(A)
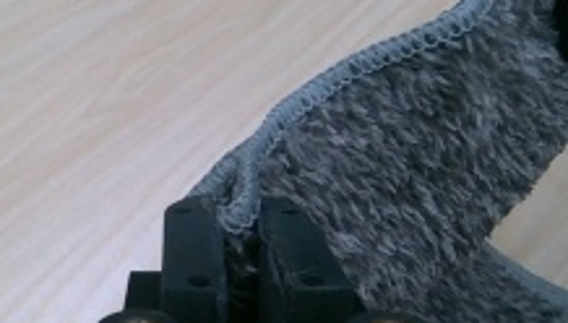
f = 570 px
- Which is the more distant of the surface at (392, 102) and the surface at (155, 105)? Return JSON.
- {"estimate": "surface at (155, 105)"}
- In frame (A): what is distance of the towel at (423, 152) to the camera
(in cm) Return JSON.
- {"estimate_cm": 11.5}
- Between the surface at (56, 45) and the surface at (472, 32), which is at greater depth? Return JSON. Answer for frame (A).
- {"estimate": "surface at (56, 45)"}
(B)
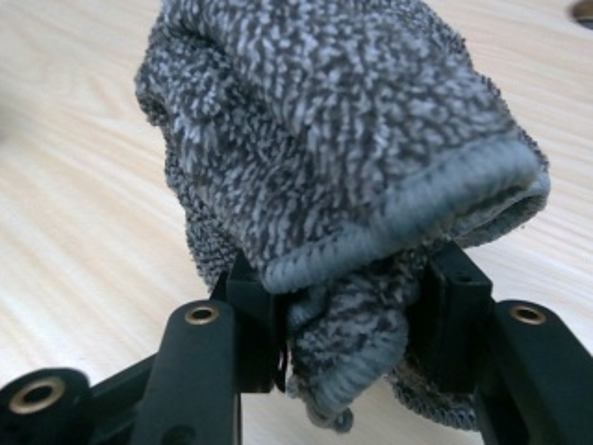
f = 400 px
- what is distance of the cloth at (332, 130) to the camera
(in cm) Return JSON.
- {"estimate_cm": 6.3}
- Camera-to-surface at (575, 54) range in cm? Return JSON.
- {"estimate_cm": 27.9}
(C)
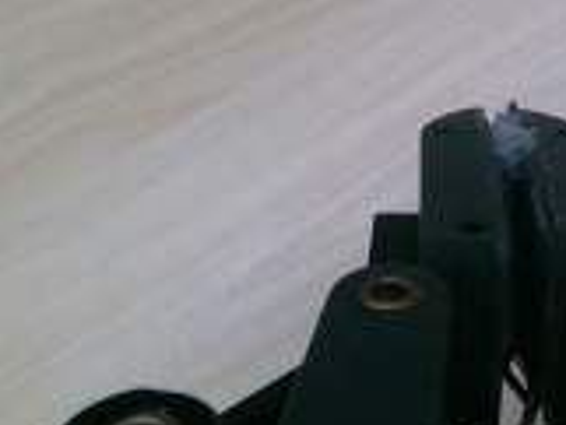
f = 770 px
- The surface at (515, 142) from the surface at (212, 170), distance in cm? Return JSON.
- {"estimate_cm": 14.5}
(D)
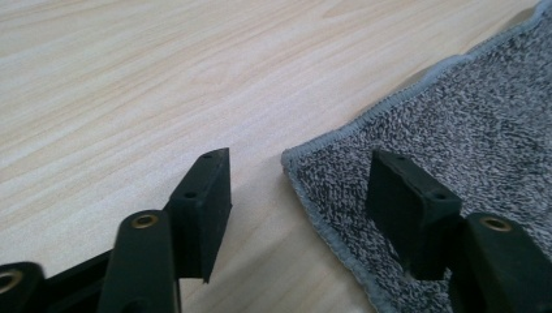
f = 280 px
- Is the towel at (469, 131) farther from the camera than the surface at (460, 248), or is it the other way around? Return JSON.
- {"estimate": "towel at (469, 131)"}
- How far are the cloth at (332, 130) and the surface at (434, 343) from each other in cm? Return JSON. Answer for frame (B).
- {"estimate_cm": 4.5}
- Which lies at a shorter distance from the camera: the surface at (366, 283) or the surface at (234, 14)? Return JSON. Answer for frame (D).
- {"estimate": "surface at (366, 283)"}
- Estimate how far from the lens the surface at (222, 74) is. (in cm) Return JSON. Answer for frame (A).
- {"estimate_cm": 30.0}
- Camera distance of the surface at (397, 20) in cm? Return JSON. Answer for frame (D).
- {"estimate_cm": 16.7}
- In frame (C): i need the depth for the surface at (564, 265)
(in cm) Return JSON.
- {"estimate_cm": 7.7}
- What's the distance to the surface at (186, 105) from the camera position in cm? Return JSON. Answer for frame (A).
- {"estimate_cm": 28.4}
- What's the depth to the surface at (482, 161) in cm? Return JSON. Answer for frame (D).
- {"estimate_cm": 11.5}
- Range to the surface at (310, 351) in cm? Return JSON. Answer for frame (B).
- {"estimate_cm": 7.7}
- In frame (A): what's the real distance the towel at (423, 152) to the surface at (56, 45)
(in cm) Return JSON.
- {"estimate_cm": 25.6}
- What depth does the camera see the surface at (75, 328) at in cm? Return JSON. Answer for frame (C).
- {"estimate_cm": 24.1}
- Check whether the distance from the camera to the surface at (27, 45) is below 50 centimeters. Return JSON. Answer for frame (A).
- {"estimate": true}
